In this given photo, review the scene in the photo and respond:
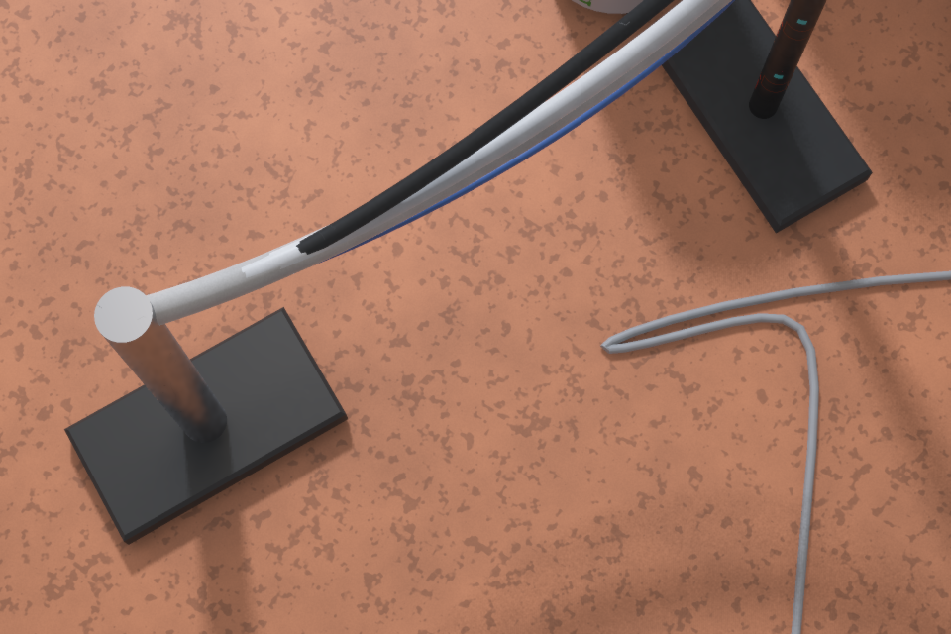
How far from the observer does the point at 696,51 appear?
31.70 inches

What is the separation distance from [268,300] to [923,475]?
0.33 m

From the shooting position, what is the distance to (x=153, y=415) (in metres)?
0.75

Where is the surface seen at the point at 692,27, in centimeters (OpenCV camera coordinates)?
(8.5, -11.3, 62.2)

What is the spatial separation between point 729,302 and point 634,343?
51 millimetres

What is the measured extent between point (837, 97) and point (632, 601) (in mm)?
278

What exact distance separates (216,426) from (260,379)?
1.39 inches

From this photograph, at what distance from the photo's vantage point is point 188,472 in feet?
2.45

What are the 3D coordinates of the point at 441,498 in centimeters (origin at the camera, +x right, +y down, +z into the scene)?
(-1.6, 8.6, 75.7)

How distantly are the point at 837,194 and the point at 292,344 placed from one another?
27.8 centimetres

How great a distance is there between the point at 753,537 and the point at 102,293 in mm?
337

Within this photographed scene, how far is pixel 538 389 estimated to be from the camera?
77.2 cm

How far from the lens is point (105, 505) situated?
743mm

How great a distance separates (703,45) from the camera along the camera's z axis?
0.81 metres

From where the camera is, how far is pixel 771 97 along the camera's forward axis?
30.32 inches

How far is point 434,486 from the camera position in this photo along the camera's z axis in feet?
2.49

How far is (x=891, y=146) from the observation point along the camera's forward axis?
807 mm

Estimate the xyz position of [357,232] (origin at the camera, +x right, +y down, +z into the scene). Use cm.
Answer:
(-4.6, -3.3, 62.5)

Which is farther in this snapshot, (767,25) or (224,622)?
(767,25)

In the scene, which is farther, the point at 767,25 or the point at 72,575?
the point at 767,25
